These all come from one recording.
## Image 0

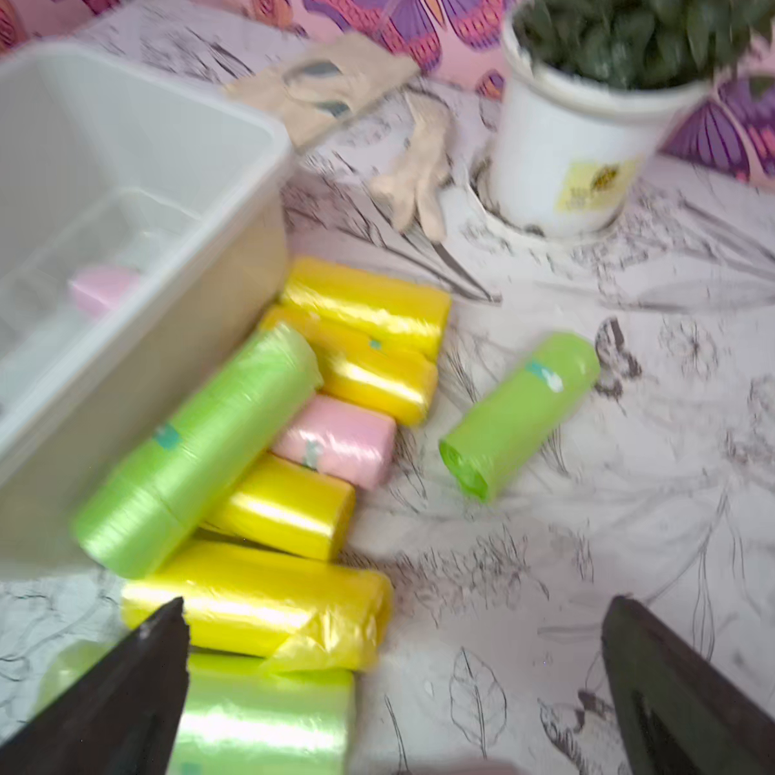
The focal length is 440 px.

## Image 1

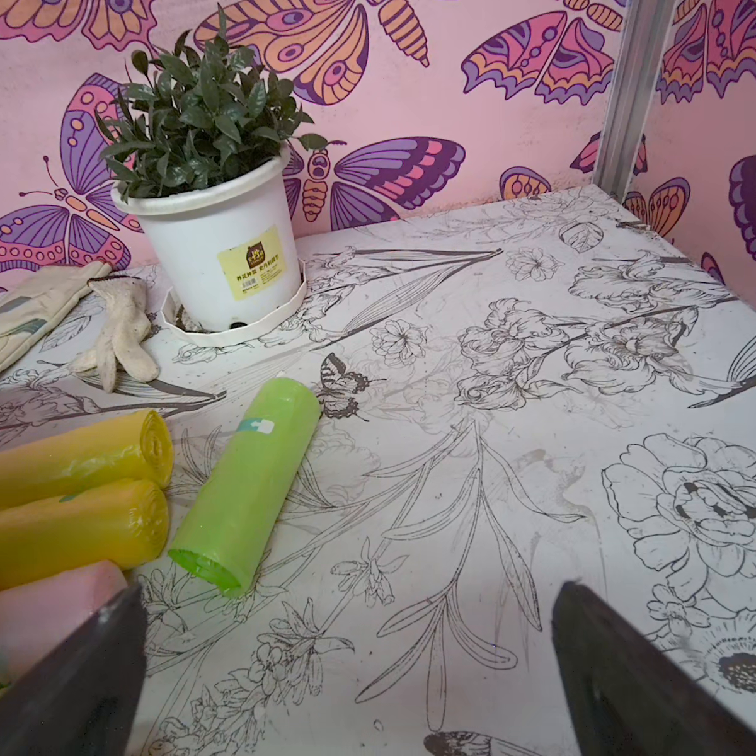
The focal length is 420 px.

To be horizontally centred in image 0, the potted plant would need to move left.
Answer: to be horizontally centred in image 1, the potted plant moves right.
